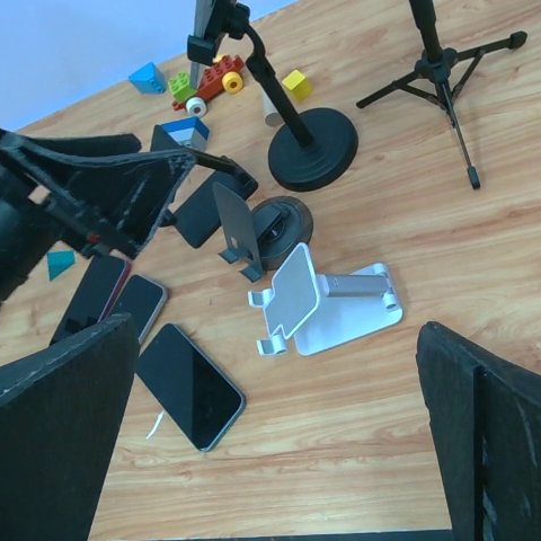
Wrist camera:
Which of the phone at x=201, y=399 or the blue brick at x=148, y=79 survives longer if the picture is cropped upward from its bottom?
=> The blue brick.
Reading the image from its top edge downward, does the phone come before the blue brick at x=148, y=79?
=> No.
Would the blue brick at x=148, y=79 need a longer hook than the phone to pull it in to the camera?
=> Yes.
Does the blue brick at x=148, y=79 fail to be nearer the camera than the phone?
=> Yes.
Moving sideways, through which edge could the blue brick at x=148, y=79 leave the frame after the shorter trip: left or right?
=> Left.
